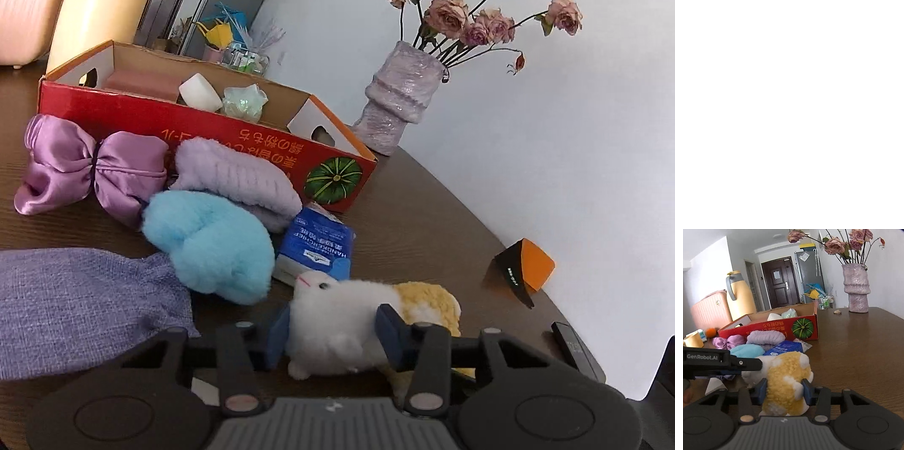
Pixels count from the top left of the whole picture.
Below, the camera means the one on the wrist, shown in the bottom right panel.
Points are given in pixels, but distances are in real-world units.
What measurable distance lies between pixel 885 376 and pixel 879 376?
1.3cm

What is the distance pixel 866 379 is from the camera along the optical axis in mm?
177

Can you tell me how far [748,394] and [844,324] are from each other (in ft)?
1.367

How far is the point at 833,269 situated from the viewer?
1.653m

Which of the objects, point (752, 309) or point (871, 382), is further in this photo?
point (752, 309)

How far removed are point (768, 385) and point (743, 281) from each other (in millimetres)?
610

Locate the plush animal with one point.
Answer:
(786, 368)

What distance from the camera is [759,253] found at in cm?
389.0

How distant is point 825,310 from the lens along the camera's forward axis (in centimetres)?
65.5

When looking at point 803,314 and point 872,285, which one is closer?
point 803,314

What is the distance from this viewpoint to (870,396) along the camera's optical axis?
14.4cm

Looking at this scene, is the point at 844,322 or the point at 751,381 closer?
the point at 751,381

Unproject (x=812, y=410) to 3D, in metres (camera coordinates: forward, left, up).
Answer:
(0.137, -0.025, -0.087)

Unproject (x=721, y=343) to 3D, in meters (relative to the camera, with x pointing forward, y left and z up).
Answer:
(0.323, 0.205, -0.009)

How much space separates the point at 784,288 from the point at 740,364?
4855mm

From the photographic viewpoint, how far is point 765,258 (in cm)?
406.6

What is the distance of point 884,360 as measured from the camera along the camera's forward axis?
20.7 centimetres

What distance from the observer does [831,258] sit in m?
1.578

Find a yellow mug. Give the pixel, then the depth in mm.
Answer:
(693, 340), 450 mm
